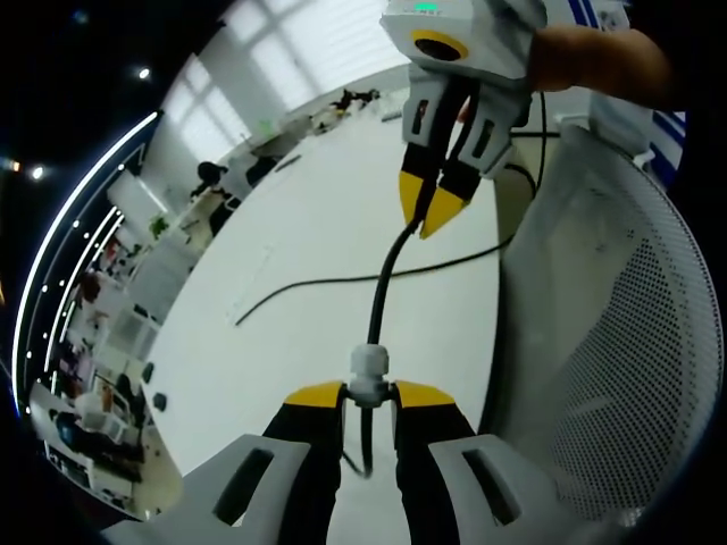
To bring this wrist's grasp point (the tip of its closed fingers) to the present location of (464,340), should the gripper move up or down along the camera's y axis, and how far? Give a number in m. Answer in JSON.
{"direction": "down", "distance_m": 0.028}

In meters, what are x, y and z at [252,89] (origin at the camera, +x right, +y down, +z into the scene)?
(-1.260, -2.040, 1.845)

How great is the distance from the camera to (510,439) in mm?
182

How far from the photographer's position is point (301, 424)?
0.067 metres

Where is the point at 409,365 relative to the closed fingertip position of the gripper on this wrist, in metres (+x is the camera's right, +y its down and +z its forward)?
(0.053, 0.063, 0.185)

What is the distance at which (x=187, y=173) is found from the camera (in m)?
3.072

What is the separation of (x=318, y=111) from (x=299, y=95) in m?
1.084

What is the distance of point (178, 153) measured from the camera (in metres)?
2.725

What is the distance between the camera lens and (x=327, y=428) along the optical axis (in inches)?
2.61

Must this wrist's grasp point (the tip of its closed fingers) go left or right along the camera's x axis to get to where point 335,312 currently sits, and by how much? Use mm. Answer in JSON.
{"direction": "left", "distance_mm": 57}

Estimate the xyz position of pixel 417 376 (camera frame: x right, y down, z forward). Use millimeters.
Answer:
(65, 132, 286)

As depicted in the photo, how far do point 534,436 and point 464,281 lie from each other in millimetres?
241

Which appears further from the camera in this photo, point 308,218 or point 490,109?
point 308,218

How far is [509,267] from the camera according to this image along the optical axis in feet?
1.009

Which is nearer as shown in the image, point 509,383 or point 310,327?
point 509,383

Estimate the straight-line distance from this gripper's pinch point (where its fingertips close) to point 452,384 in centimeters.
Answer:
19.3

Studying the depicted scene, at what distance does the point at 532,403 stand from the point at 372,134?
1.040 m

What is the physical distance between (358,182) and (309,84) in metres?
2.026

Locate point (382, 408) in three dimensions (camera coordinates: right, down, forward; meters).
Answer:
(0.020, 0.174, 0.277)

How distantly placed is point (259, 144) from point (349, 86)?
44.69 inches

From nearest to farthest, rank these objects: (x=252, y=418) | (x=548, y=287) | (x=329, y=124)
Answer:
(x=548, y=287), (x=252, y=418), (x=329, y=124)

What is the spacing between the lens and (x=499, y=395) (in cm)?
23.6

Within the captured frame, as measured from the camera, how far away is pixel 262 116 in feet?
7.027

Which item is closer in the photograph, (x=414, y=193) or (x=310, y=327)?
(x=414, y=193)

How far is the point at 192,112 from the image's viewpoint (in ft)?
6.876

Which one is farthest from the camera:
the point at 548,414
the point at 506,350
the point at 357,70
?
the point at 357,70

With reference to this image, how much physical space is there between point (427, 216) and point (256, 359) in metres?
0.422
